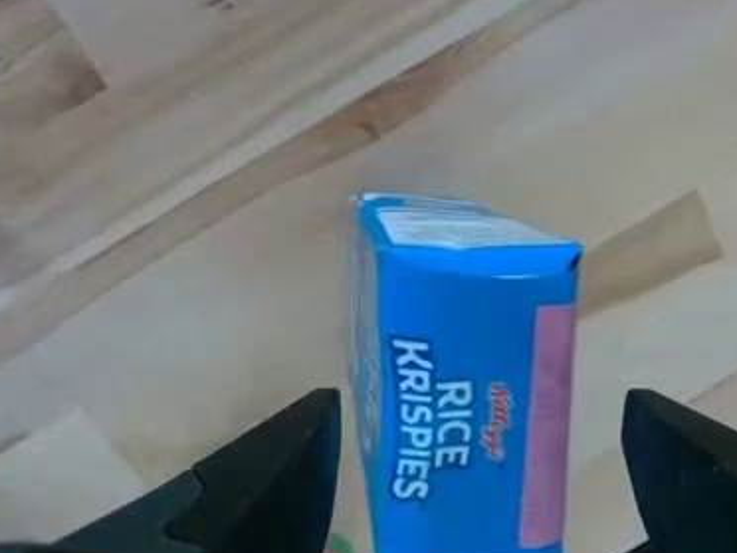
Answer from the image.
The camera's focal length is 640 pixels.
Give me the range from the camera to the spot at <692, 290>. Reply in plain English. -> 25.5 centimeters or so.
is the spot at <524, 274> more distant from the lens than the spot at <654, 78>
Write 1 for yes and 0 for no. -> 0
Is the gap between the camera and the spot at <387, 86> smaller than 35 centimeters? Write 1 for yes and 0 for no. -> 1
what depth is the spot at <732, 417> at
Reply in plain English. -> Looks like 26.7 centimeters.
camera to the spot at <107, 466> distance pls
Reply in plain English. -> Estimated at 25.8 centimeters.
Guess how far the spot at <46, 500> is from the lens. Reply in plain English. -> It's about 26.0 centimeters away.
